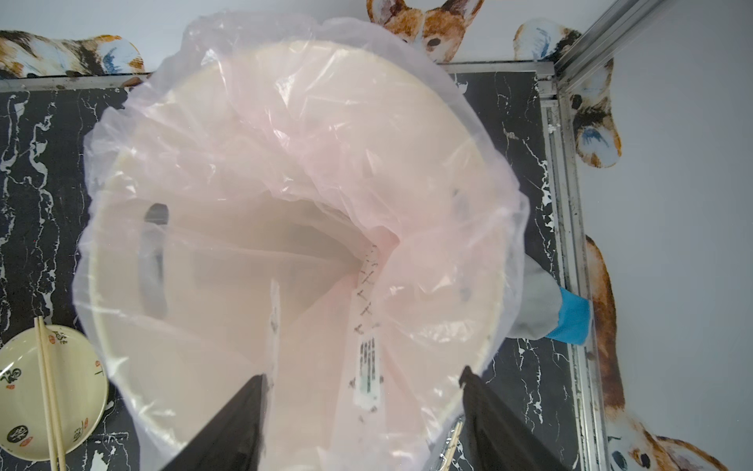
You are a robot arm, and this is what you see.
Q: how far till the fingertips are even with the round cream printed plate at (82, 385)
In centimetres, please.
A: Approximately 15.5 cm
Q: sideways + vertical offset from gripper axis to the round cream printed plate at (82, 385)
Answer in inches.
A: 14.2 in to the left / 8.5 in down
